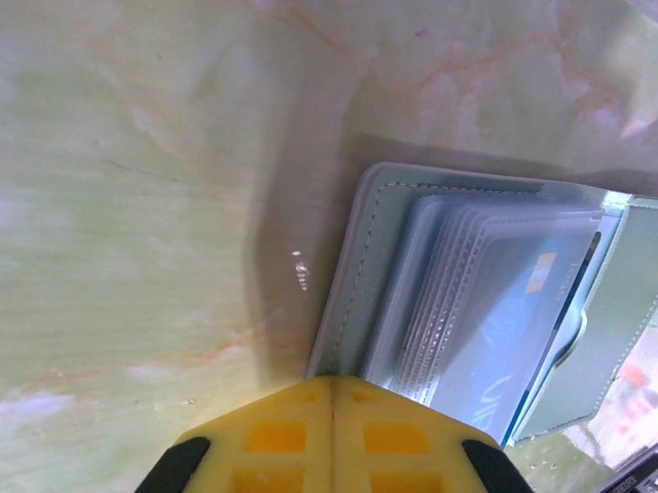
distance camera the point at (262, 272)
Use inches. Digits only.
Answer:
2.9
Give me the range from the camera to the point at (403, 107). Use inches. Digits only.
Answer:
3.0
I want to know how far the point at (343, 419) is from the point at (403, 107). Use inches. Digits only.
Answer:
2.3
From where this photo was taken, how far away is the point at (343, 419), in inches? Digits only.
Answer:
2.8
